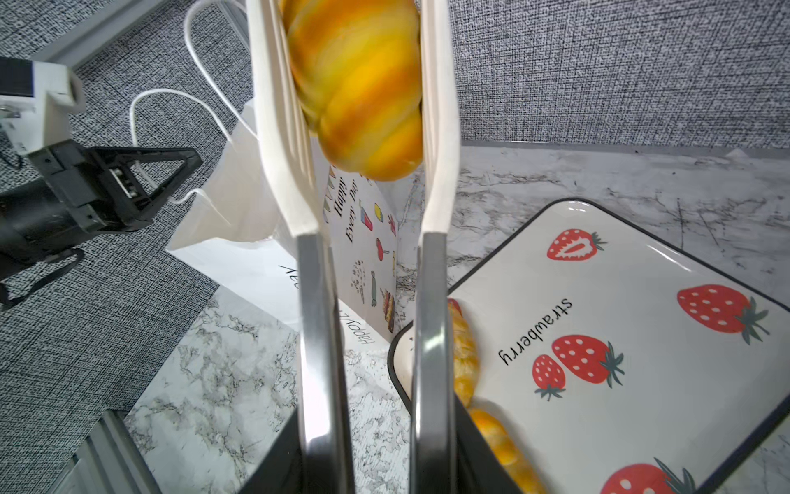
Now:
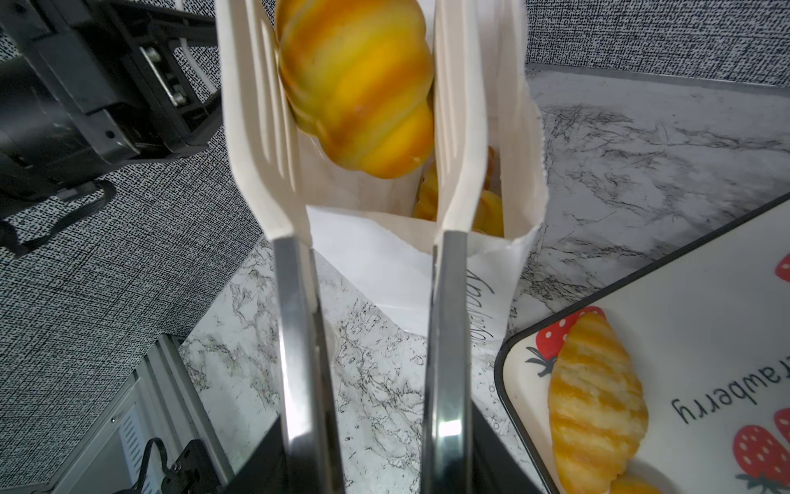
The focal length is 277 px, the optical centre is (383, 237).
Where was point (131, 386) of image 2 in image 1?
[69, 472]
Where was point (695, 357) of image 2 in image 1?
[508, 319]
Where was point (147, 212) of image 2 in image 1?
[99, 288]
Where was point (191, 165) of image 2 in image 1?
[143, 243]
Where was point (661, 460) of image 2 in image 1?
[493, 394]
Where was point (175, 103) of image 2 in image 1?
[130, 196]
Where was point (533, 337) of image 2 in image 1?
[413, 329]
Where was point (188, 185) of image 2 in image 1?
[139, 261]
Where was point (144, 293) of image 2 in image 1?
[91, 368]
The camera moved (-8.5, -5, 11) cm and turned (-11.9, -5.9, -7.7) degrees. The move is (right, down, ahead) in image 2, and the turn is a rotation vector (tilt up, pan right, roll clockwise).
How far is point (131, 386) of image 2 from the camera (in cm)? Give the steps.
In image 1: (69, 472)
Lens distortion: small, but non-square pixels can throw off triangulation
Estimated depth ≈ 50.0 cm
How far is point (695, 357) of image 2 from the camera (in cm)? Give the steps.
In image 1: (508, 319)
Lens distortion: small
With the camera's turn undone = (508, 319) rotated by (11.9, 5.9, 7.7) degrees = (529, 280)
Shift in x = 529 − 695 = -166 px
Pixels from centre = 529 − 383 = 146 px
Depth = (focal length × move right − pixels from centre × move ahead) / shift = (277 × (-8.5) − 146 × 11) / (-166) = (-2354.5 − 1606) / (-166) = -3960.5 / (-166) = 23.9 cm
